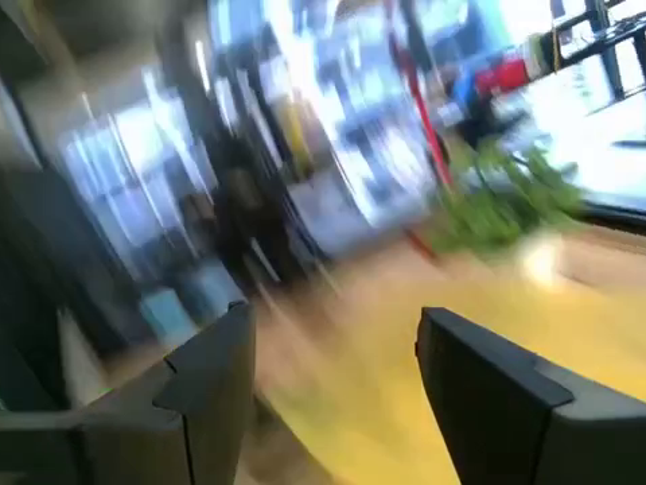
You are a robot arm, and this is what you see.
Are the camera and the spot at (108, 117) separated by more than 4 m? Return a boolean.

false

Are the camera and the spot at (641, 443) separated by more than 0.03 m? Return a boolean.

true

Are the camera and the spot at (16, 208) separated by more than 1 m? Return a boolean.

true

